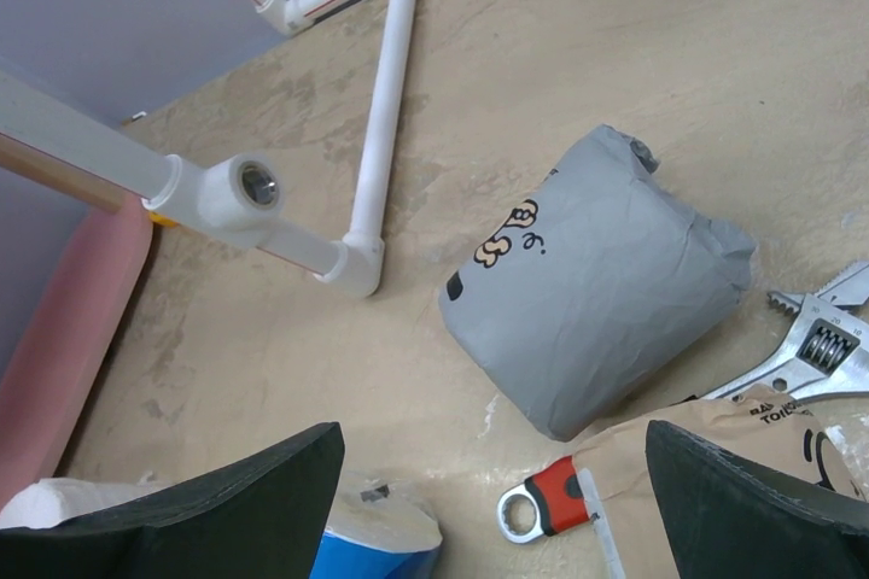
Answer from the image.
For the grey-wrapped paper towel roll at pixel [607, 274], what's the left/right correction for the gripper in inches? Round it. Answer: right: 2
Compute the depth of the grey-wrapped paper towel roll at pixel [607, 274] in camera coordinates. Answer in inches. Round it. Answer: 9
What's the horizontal offset of the bare white roll at pixel [57, 499] from the tool tip in this view in inches? Round it. Answer: left: 12
I need the approach-axis distance from the fingertips to the bare white roll at pixel [57, 499]. Answer in inches. Round it. Answer: 4
